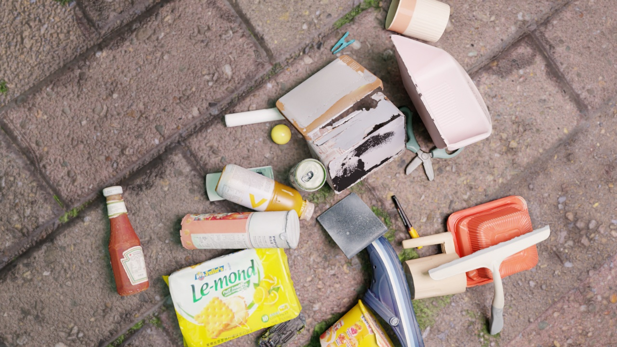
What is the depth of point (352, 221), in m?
0.863
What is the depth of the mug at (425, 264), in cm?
89.1
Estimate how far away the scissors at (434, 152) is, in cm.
93.1
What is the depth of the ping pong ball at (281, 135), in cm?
88.6
